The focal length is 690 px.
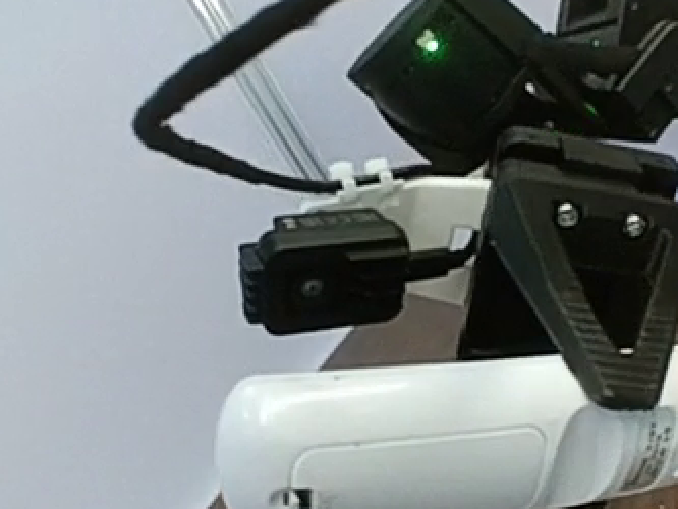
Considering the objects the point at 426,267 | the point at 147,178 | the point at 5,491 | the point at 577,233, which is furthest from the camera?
the point at 147,178

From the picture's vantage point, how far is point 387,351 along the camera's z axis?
2.607ft

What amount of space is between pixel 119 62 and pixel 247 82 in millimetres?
206

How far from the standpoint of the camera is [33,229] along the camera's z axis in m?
0.717

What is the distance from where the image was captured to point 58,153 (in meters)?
0.762

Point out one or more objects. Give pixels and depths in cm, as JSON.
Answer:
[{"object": "lid", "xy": [412, 465], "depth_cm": 14.9}]

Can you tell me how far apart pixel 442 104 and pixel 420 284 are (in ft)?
0.254

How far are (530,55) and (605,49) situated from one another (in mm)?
33

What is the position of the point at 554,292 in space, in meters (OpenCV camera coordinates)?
(0.056, 0.010, 0.171)

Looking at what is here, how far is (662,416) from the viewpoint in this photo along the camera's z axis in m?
0.159

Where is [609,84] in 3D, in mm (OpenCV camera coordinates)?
(112, -73, 267)

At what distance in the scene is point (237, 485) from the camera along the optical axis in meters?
0.149

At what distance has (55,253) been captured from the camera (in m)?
0.729

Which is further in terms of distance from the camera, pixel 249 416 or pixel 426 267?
pixel 426 267

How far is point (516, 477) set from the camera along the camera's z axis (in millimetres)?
155

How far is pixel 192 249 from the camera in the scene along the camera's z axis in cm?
85.3
